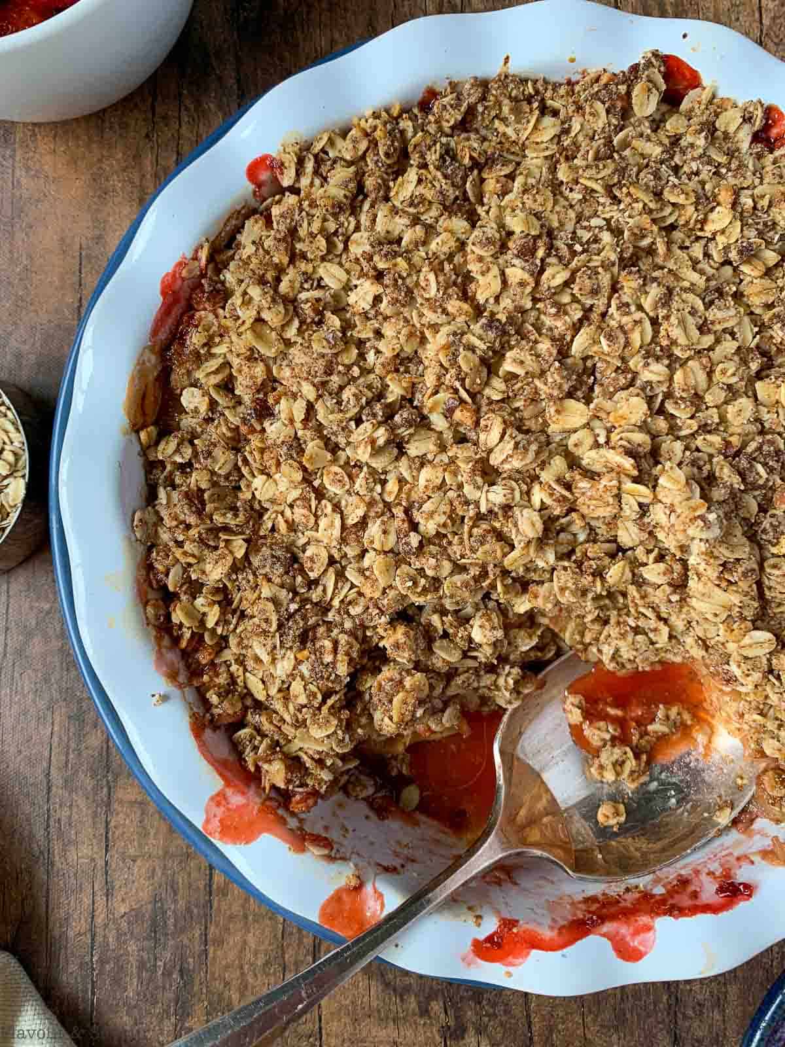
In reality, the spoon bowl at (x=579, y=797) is 57 mm wide.
